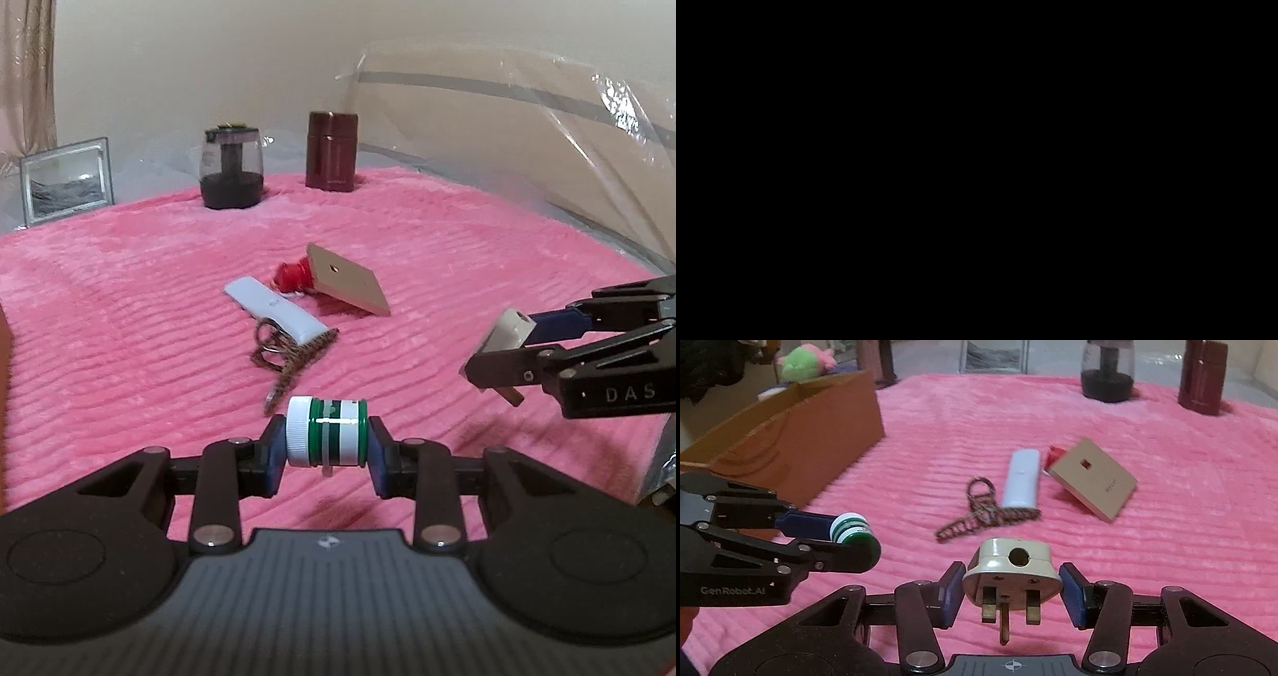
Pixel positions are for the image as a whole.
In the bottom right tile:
(1) which one is more distant the open cardboard box at (797,440) or the maroon flask at (1204,373)
Solution: The maroon flask.
(2) How much is the width of the tan square plate at (1093,483)? A rough figure will do.
Solution: Roughly 9 centimeters.
(3) depth of the brown hair clip at (985,517)
A rough figure will do.
Solution: Roughly 32 centimeters.
(4) Of the tan square plate at (1093,483) and the cream three-pin plug at (1009,567), which has the smaller depth?
Solution: The cream three-pin plug.
(5) What's the distance to the white remote at (1023,478) from the camera position? A rough figure will do.
Solution: Roughly 37 centimeters.
